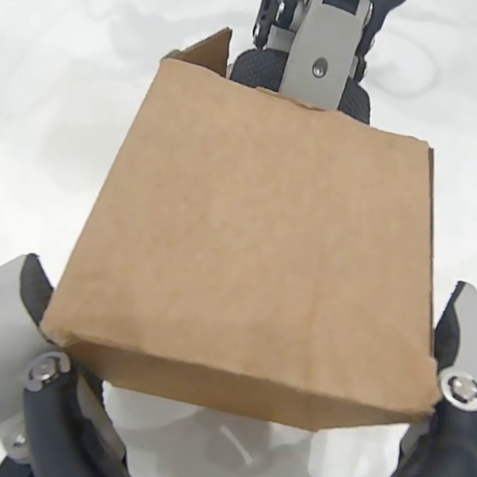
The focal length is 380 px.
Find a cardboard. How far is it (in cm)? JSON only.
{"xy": [249, 264], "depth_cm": 8.2}
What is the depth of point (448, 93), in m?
0.257
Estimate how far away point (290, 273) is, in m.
0.084
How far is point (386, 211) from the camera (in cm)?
9.8
